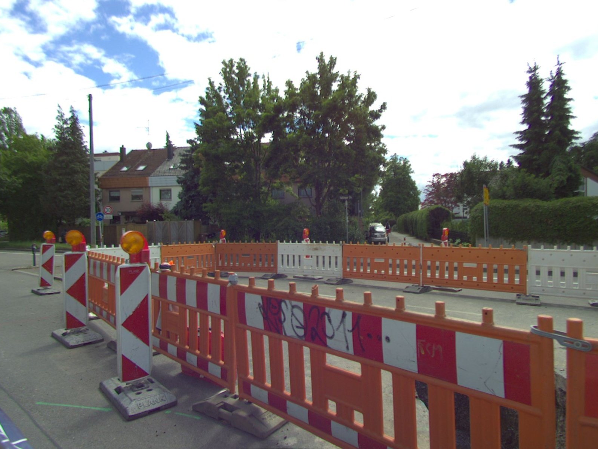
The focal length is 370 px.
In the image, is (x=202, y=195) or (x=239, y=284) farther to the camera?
(x=202, y=195)

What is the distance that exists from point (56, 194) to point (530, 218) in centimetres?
3913

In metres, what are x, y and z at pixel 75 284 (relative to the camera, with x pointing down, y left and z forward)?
(1.67, 6.36, 10.39)

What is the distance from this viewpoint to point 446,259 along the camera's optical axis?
344 inches

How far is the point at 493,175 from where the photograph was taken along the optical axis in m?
23.7

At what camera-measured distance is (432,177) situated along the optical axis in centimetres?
5156

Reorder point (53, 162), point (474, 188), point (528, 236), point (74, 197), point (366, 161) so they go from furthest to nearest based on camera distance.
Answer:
point (53, 162)
point (74, 197)
point (474, 188)
point (366, 161)
point (528, 236)

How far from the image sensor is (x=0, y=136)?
6352 centimetres

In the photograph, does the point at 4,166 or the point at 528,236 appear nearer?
the point at 528,236

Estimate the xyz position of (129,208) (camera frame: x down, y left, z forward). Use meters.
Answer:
(-1.63, 18.15, 39.21)

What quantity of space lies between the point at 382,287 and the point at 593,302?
4296mm

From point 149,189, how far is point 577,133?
35.3m

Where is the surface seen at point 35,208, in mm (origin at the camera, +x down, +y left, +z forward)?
(-1649, 27604, 38027)

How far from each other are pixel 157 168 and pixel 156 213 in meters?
8.25

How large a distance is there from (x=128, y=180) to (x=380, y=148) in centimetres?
2954

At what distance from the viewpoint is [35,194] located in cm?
3791

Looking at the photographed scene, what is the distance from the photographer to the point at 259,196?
22544mm

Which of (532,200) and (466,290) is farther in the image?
(532,200)

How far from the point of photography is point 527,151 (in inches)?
777

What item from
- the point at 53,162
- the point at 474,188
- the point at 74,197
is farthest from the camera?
the point at 53,162

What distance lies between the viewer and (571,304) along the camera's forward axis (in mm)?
7565

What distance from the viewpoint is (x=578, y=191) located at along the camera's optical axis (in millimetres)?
18135

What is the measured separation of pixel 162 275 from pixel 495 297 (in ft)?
27.2
